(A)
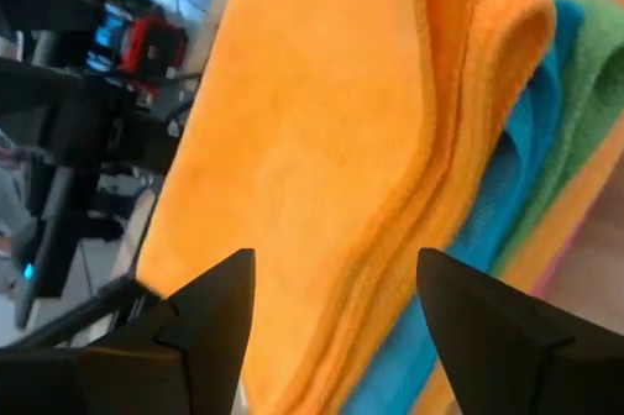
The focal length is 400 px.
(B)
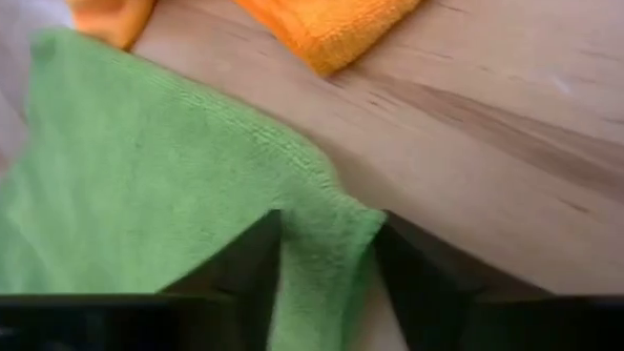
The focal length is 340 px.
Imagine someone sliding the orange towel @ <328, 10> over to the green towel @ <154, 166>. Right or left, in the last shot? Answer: left
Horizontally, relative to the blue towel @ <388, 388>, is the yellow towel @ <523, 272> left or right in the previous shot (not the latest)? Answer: right
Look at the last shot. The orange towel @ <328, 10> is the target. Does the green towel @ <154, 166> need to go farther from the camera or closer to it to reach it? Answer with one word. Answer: closer
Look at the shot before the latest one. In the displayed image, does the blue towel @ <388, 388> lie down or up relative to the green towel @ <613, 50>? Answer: down
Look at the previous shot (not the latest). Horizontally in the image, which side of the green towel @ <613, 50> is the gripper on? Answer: left
